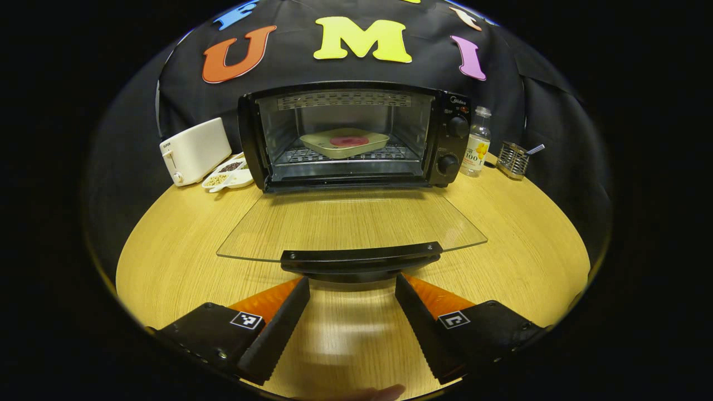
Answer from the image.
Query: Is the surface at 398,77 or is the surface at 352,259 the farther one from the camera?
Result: The surface at 398,77
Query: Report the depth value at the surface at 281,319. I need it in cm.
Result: 7.4cm
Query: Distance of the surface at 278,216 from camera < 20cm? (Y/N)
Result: N
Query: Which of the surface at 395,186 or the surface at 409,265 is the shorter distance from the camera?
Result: The surface at 409,265
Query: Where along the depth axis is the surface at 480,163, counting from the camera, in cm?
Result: 29.9cm
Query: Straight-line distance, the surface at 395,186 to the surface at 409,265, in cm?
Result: 15.9cm
